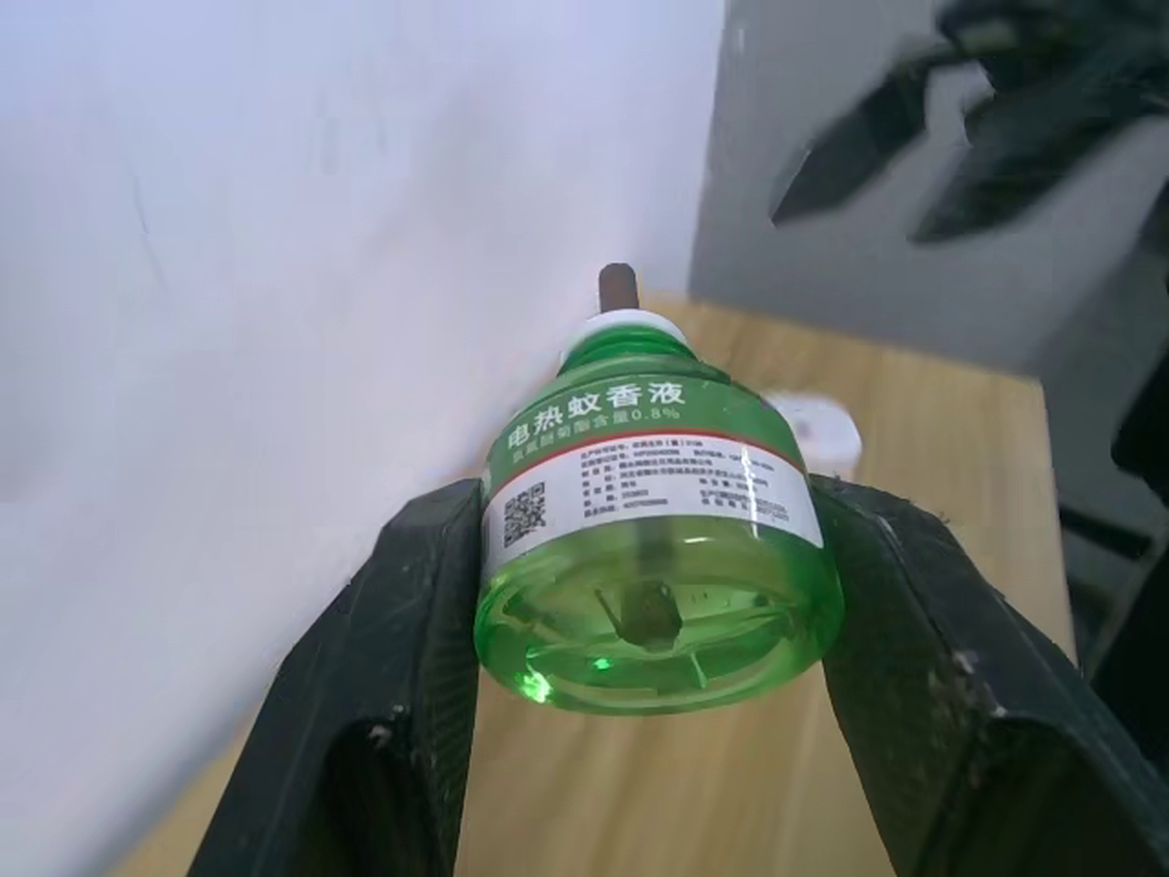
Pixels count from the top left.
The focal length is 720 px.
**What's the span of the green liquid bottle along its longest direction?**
5.6 cm

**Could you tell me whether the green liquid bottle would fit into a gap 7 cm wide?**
yes

